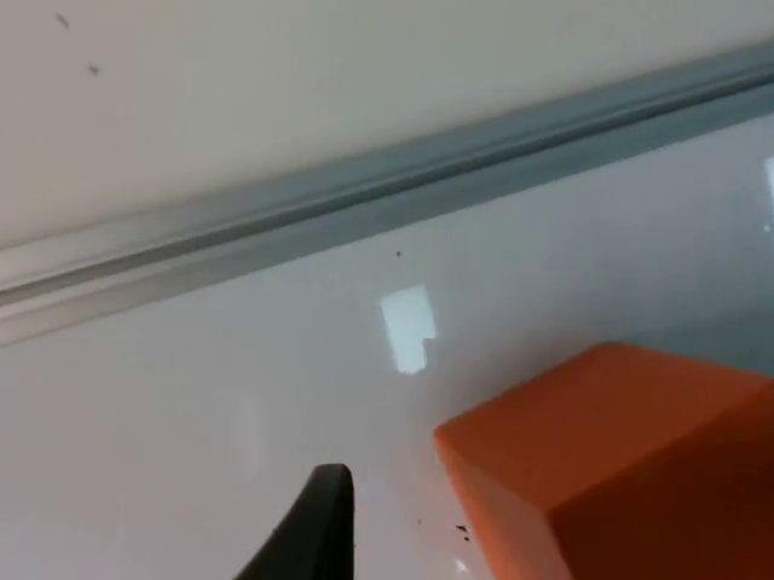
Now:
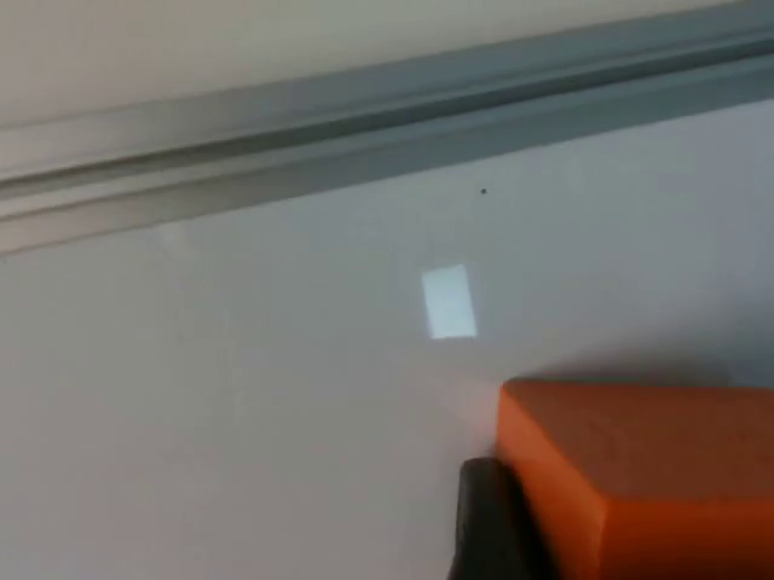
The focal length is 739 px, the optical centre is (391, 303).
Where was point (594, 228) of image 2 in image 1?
[488, 276]
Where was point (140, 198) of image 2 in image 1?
[134, 286]
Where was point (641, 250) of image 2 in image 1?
[527, 289]
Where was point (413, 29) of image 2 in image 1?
[333, 140]
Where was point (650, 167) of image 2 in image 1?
[526, 225]
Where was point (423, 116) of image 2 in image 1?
[347, 203]
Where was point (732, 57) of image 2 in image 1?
[580, 137]
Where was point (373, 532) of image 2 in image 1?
hidden
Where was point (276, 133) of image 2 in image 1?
[235, 227]
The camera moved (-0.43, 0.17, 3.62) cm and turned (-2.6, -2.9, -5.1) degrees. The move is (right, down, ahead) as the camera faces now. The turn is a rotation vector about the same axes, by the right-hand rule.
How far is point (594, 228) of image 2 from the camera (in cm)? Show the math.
Same point in image 1: (488, 276)
Lens distortion: small
Without the rotation = (488, 276) rotated by (2.6, 2.9, 5.1) degrees = (530, 253)
Shift in x = 530 − 594 = -64 px
Pixels from centre = 530 − 391 = 139 px
Depth = (focal length × move right − pixels from centre × move ahead) ÷ shift = (739 × (-0.43) − 139 × 3.62) ÷ (-64) = (-317.77 − 503.18) ÷ (-64) = -820.95 ÷ (-64) = 12.8 cm
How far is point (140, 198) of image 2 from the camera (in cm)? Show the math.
Same point in image 1: (134, 286)
Lens distortion: small
Without the rotation = (134, 286) rotated by (2.6, 2.9, 5.1) degrees = (179, 232)
Shift in x = 179 − 140 = 39 px
Pixels from centre = 179 − 391 = -212 px
Depth = (focal length × move right − pixels from centre × move ahead) ÷ shift = (739 × (-0.43) − (-212) × 3.62) ÷ 39 = (-317.77 − (-767.44)) ÷ 39 = 449.67 ÷ 39 = 11.5 cm
